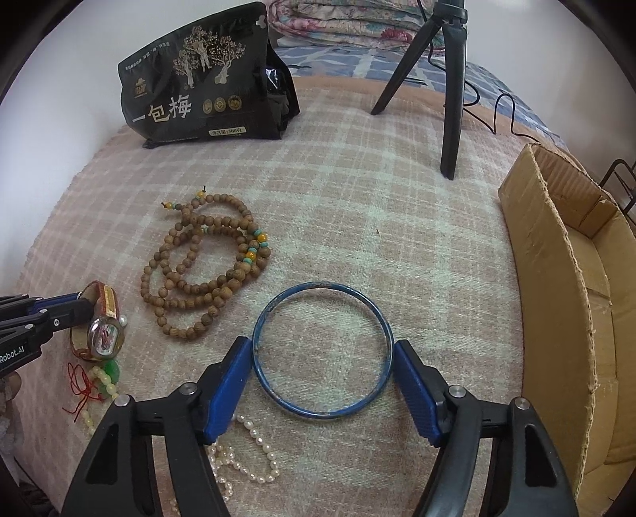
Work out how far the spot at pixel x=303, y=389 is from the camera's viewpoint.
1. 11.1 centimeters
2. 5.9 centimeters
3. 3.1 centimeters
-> 1. 11.1 centimeters
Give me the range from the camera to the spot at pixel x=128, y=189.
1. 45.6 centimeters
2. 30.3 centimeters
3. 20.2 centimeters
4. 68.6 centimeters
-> 3. 20.2 centimeters
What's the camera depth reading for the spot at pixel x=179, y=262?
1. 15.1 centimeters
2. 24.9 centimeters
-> 1. 15.1 centimeters
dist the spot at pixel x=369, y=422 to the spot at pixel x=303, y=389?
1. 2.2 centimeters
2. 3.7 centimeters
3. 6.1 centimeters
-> 2. 3.7 centimeters
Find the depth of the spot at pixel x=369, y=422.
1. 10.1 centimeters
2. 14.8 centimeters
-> 1. 10.1 centimeters
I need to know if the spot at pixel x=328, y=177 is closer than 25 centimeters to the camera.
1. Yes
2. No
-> 1. Yes
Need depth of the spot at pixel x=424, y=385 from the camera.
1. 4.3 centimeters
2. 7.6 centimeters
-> 2. 7.6 centimeters
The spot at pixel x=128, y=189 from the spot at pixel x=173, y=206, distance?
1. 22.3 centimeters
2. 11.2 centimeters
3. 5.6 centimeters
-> 2. 11.2 centimeters
